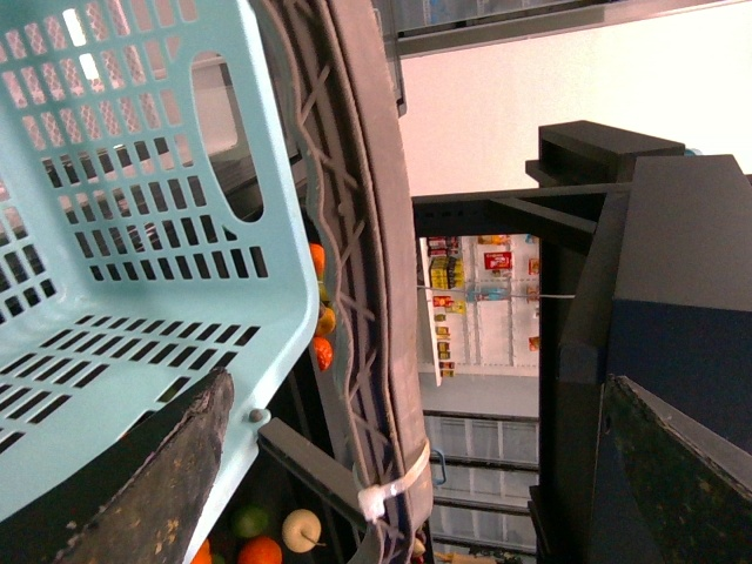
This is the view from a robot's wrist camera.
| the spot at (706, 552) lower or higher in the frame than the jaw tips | lower |
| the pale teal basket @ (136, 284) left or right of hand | left |
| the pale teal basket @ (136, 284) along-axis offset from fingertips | 23 centimeters |
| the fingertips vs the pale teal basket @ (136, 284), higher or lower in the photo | lower |
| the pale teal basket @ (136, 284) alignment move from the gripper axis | 19 centimeters to the left, 11 centimeters down |
